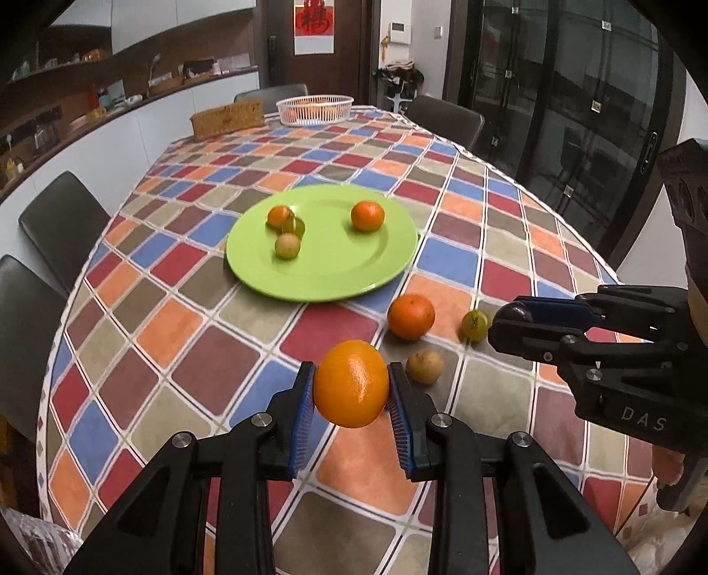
Query: depth of the spot at pixel column 523, row 366
A rough figure will do.
Result: About 21 cm.
Query: What's nearer the camera in this picture, the spot at pixel column 307, row 469 or the spot at pixel column 310, row 268?
Result: The spot at pixel column 307, row 469.
Query: How far away from the viewer does the spot at pixel column 292, row 436 sit? A rough figure will do.
Result: About 7 cm.
